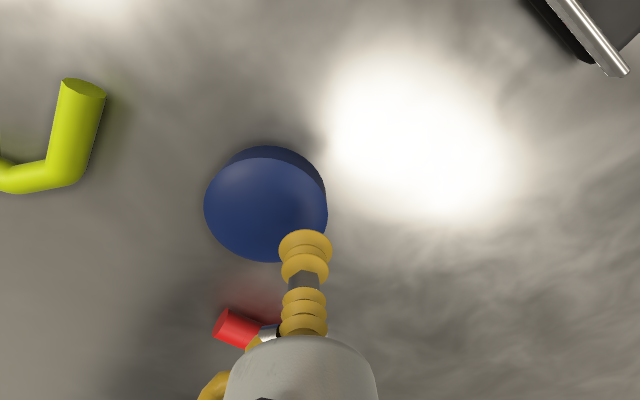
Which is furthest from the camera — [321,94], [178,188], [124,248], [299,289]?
[124,248]

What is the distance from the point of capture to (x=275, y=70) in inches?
5.09

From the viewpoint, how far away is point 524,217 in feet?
0.580

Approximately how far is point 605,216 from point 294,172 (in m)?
0.212

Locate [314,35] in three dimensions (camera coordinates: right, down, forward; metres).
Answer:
(-0.003, -0.076, 0.123)

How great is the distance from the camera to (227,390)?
6.3 cm

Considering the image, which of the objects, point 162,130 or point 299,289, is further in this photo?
point 162,130

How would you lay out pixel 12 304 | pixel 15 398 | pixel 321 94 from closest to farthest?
1. pixel 321 94
2. pixel 12 304
3. pixel 15 398

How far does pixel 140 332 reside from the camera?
0.221 metres

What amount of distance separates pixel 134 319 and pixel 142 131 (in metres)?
0.161

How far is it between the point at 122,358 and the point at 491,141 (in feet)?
1.109

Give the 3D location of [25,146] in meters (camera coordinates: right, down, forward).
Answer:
(-0.160, -0.029, 0.143)

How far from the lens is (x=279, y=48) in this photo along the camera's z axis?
125 mm

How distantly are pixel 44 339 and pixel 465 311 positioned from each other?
1.160 feet

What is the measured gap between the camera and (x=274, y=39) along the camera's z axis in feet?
0.404

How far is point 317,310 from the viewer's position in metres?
0.089

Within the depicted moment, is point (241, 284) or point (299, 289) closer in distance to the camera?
point (299, 289)

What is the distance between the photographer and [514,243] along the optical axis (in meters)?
0.187

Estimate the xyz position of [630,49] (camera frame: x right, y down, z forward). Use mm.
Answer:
(152, -74, 130)

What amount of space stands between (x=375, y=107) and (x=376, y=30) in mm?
34

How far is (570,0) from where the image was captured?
100mm

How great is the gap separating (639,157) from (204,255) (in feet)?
0.918
